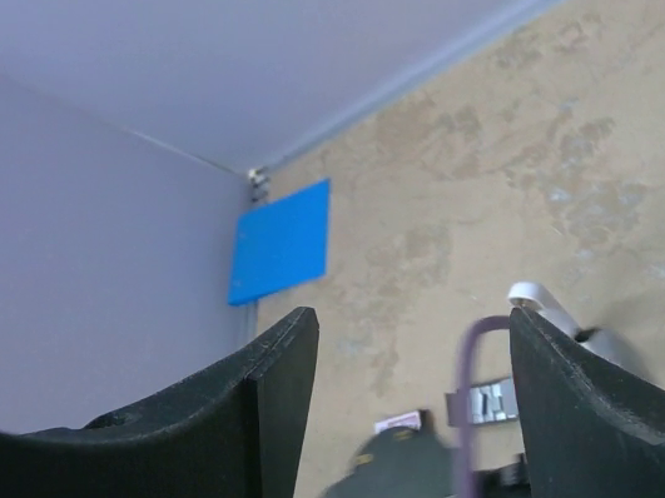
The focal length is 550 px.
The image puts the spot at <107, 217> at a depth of 890 millimeters.
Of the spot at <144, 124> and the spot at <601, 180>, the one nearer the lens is the spot at <601, 180>.
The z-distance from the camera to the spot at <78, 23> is 747 millimeters.
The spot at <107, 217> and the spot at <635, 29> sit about 765 millimeters from each other.
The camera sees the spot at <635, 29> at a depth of 509 millimeters.
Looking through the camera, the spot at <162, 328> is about 895 millimeters away.
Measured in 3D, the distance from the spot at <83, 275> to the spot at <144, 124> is 267 millimeters.
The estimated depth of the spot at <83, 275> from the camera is 841 millimeters.
